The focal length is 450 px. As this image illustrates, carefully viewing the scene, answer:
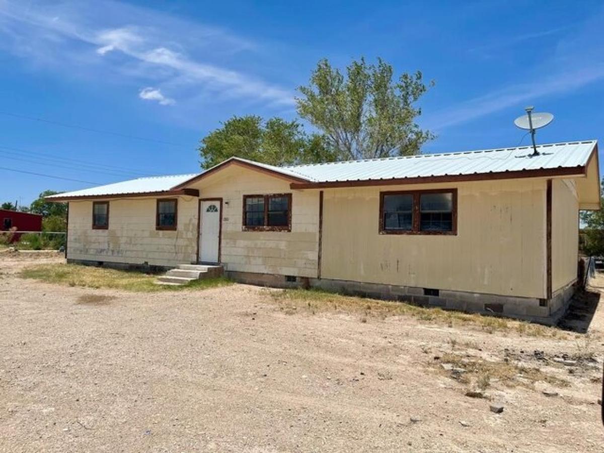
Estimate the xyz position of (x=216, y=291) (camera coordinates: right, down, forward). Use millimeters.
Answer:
(-2245, 1692, 11688)

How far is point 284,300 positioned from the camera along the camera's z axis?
10.3m

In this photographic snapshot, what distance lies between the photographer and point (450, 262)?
33.0 ft

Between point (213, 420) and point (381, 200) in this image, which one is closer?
point (213, 420)

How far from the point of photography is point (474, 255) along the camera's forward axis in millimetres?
9766

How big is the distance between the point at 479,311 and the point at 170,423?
25.5ft

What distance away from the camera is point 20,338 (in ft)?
20.6

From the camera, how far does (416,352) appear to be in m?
6.21

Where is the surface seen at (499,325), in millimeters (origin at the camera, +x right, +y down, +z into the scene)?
(3678, 1842, 8320)

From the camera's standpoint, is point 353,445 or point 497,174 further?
point 497,174

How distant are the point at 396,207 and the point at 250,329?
523cm

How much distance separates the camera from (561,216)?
36.6ft

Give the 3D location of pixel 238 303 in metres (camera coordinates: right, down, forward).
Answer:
(-1.41, 1.72, 10.01)

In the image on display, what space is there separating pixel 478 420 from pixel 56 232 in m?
32.4

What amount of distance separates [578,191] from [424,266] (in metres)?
7.49

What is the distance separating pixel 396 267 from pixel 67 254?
14.4 metres

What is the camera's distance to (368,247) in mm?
11266

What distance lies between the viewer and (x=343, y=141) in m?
28.4

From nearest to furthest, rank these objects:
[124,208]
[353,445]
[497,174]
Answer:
[353,445]
[497,174]
[124,208]

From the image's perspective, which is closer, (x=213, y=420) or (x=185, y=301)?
(x=213, y=420)

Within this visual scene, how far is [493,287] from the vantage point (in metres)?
9.52

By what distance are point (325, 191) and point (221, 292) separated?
3.82 m

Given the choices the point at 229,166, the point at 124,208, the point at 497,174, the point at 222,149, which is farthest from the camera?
the point at 222,149
